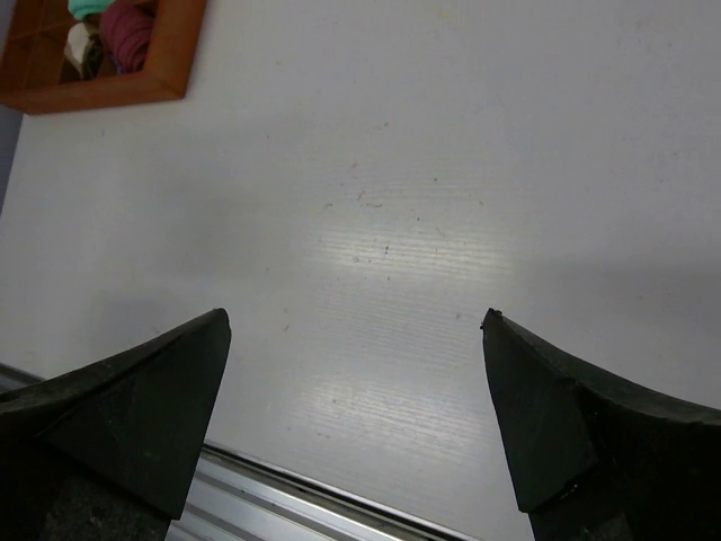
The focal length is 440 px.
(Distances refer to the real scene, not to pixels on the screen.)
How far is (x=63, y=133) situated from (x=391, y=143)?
47.9 centimetres

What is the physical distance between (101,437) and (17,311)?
0.62m

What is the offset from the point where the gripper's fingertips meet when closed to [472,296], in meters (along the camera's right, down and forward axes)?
(0.074, 0.001, 0.146)

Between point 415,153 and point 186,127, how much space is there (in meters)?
0.26

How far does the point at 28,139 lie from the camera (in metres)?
0.61

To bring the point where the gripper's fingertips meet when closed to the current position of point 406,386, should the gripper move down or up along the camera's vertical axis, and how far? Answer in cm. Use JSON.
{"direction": "down", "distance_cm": 6.3}

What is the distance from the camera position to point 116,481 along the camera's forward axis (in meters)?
0.09

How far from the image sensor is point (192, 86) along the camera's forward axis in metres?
0.46

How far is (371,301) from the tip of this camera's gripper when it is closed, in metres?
0.18

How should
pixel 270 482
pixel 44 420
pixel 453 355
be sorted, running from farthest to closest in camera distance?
1. pixel 270 482
2. pixel 453 355
3. pixel 44 420

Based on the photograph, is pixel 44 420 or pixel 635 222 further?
pixel 635 222

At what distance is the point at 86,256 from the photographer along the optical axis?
505mm

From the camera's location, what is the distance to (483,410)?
0.28 m

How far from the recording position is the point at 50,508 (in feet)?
0.23

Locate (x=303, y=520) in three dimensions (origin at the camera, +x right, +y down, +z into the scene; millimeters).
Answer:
(-49, 188, 328)

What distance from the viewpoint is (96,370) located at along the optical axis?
0.308 feet

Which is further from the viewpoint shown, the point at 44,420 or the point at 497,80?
the point at 497,80

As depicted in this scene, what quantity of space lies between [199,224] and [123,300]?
5.02 inches

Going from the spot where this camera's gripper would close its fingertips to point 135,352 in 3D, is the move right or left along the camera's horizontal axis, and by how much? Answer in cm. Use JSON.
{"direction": "left", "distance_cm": 5.1}

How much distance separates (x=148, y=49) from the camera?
1.419 ft

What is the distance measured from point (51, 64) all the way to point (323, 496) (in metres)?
0.65

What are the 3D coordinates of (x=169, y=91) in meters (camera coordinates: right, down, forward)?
(-0.207, -0.183, 0.456)

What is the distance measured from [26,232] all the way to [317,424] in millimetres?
503

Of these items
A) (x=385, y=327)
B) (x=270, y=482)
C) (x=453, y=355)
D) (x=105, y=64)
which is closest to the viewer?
(x=453, y=355)

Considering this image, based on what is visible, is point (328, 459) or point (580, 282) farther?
point (328, 459)

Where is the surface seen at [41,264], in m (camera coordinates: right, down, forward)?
(-0.411, -0.005, 0.548)

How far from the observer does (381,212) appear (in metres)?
0.34
